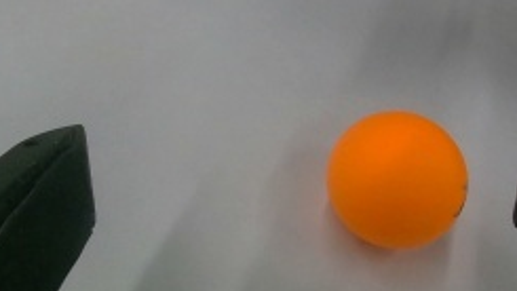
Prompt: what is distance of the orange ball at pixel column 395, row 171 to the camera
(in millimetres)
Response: 123 mm

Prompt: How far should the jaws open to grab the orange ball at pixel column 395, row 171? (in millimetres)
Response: 39 mm

